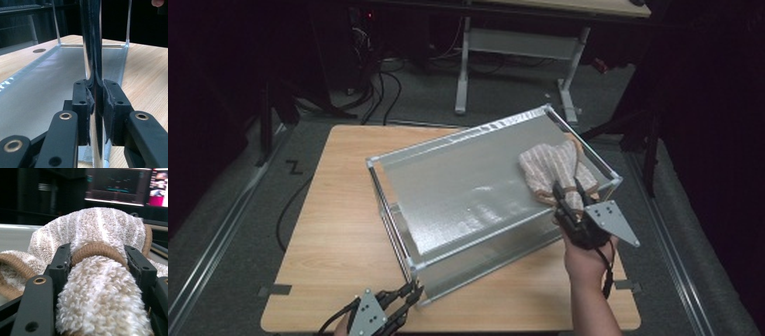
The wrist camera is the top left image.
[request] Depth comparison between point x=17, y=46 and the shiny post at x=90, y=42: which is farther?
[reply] point x=17, y=46
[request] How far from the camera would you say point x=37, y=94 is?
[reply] 31.1 cm
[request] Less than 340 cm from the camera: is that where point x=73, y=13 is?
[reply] yes
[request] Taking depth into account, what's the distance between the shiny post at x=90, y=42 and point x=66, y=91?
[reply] 24.0 cm
